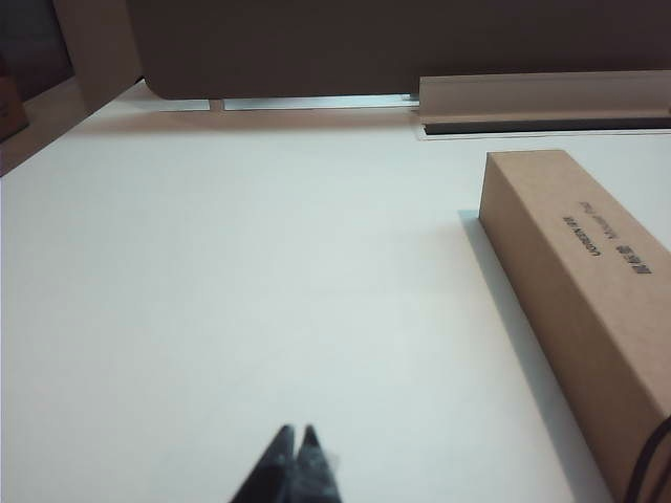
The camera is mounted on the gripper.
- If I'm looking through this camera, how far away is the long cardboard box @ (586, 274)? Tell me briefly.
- Looks like 262mm.
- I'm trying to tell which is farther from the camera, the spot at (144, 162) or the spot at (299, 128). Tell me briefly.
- I'd go with the spot at (299, 128).
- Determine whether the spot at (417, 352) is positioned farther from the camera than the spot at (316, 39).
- No.
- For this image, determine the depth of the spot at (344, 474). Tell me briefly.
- It's about 238mm away.
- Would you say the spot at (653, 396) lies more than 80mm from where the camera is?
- Yes.
